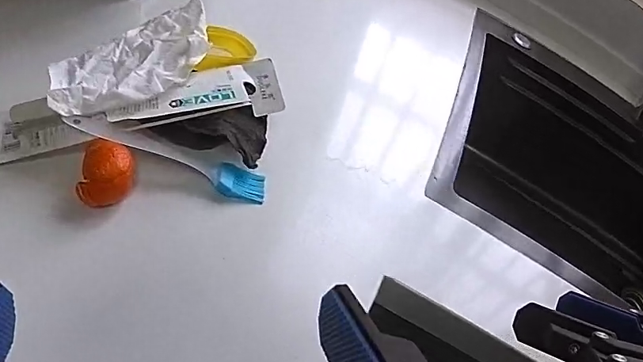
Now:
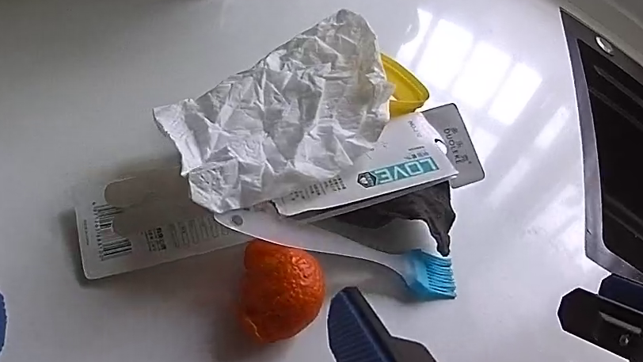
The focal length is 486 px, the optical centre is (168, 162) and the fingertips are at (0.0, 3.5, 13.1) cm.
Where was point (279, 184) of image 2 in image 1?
[106, 100]
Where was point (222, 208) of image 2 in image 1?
[67, 113]
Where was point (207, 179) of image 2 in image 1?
[59, 95]
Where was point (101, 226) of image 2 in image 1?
[5, 134]
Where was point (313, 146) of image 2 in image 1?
[138, 80]
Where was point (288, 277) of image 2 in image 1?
[103, 156]
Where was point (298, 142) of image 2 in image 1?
[126, 77]
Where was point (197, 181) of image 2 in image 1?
[52, 95]
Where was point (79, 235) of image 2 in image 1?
out of view
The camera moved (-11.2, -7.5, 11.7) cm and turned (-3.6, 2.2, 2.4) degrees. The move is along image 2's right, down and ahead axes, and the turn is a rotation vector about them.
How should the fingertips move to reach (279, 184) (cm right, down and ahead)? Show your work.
Same point in image 1: (106, 100)
Lens distortion: small
With the camera's turn undone = (106, 100) rotated by (3.6, -2.2, -2.4) degrees = (83, 71)
Disparity in x = 83 − 279 = -196 px
Pixels from centre = 83 − 168 = -85 px
Depth = (focal length × move right − pixels from centre × move ahead) ÷ disparity = (486 × (-11.2) − (-85) × 11.7) ÷ (-196) = (-5443.2 − (-994.5)) ÷ (-196) = -4448.7 ÷ (-196) = 22.7 cm
Right of the camera = (x − centre x) × depth ÷ focal length = (279 − 168) × 22.7 ÷ 486 = 5.2 cm
Down from the camera = (y − centre y) × depth ÷ focal length = (184 − 162) × 22.7 ÷ 486 = 1.0 cm
Offset = (right, down, depth) − fingertips = (5.2, 1.0, 22.7) − (0.0, 3.5, 13.1) = (5.2, -2.5, 9.6) cm
Between the fingers? no
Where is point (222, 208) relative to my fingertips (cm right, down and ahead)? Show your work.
Same point in image 1: (67, 113)
Lens distortion: small
With the camera's turn undone = (67, 113) rotated by (3.6, -2.2, -2.4) degrees = (44, 86)
Disparity in x = 44 − 222 = -178 px
Pixels from centre = 44 − 168 = -124 px
Depth = (focal length × move right − pixels from centre × move ahead) ÷ disparity = (486 × (-11.2) − (-124) × 11.7) ÷ (-178) = (-5443.2 − (-1450.8)) ÷ (-178) = -3992.4 ÷ (-178) = 22.4 cm
Right of the camera = (x − centre x) × depth ÷ focal length = (222 − 168) × 22.4 ÷ 486 = 2.5 cm
Down from the camera = (y − centre y) × depth ÷ focal length = (208 − 162) × 22.4 ÷ 486 = 2.1 cm
Offset = (right, down, depth) − fingertips = (2.5, 2.1, 22.4) − (0.0, 3.5, 13.1) = (2.5, -1.4, 9.3) cm
Between the fingers? no
